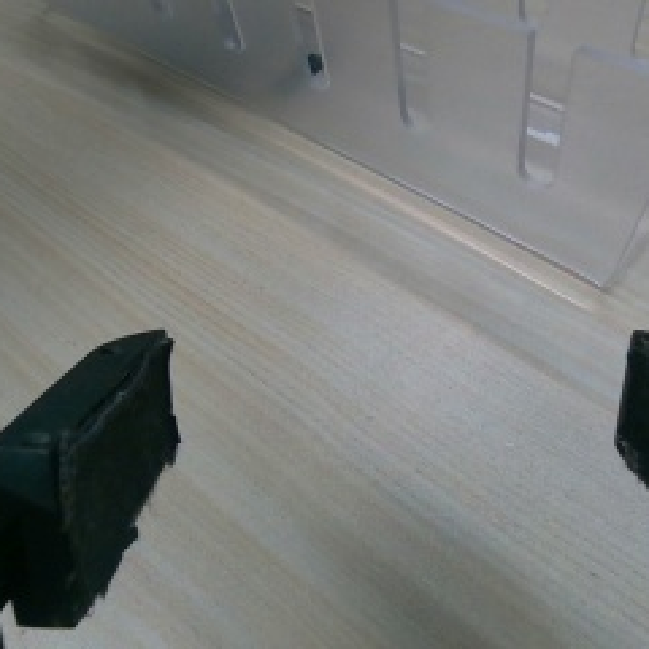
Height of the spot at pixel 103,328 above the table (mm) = 0
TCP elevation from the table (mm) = 46
